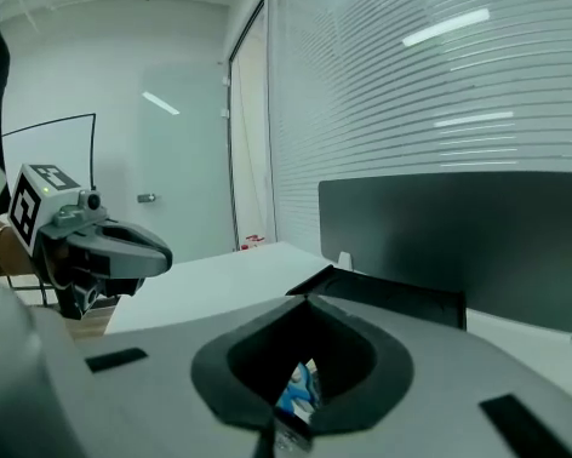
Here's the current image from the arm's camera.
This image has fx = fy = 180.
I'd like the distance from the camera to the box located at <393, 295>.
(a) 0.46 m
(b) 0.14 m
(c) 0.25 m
c
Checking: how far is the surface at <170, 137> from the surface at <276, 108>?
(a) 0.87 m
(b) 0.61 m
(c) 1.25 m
c
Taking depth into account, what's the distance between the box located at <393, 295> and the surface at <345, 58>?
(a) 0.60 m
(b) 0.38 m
a
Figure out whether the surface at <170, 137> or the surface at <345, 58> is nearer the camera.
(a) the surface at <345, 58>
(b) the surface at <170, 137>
a
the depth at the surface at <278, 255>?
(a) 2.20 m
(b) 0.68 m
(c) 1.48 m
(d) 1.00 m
b
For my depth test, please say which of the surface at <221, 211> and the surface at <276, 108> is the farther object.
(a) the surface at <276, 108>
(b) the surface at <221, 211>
b
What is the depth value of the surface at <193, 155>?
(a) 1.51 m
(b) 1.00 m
a
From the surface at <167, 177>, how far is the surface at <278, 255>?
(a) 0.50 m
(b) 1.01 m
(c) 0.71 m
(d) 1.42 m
d
